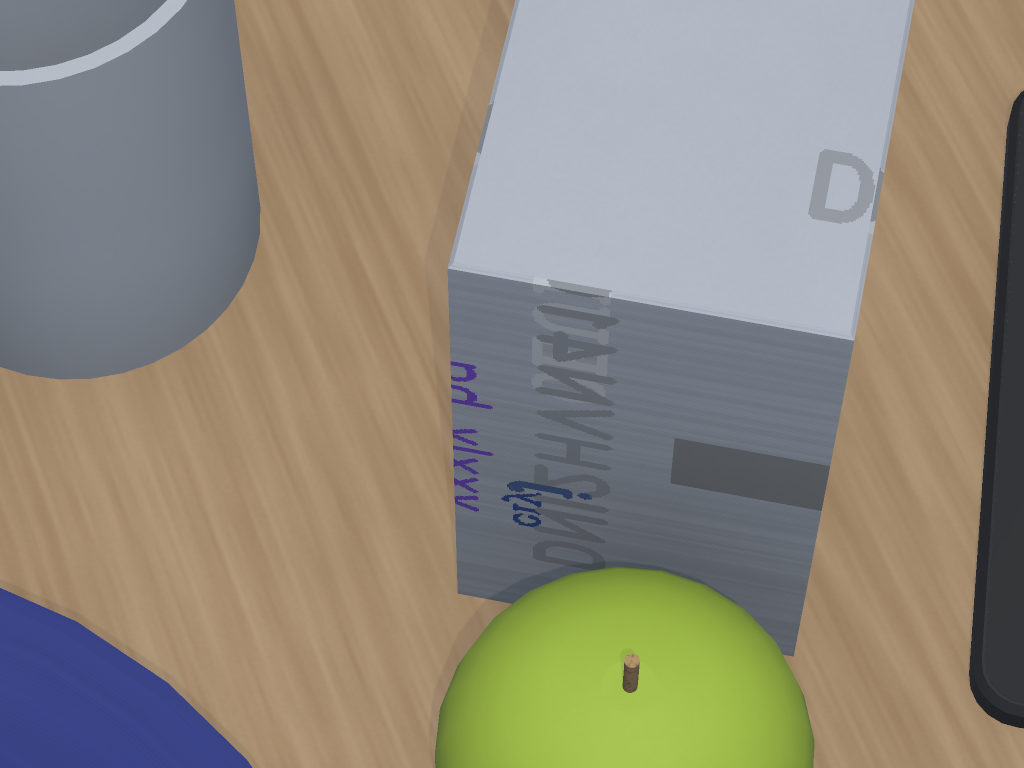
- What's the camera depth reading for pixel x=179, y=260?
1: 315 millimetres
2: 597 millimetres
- 2
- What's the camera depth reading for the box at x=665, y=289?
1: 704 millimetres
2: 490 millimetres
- 2
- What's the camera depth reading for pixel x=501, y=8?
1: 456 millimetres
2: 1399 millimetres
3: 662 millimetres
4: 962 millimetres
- 3
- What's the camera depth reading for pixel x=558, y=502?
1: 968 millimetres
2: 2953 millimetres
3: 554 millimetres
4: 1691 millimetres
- 3
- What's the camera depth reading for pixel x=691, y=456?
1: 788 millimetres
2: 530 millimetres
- 2
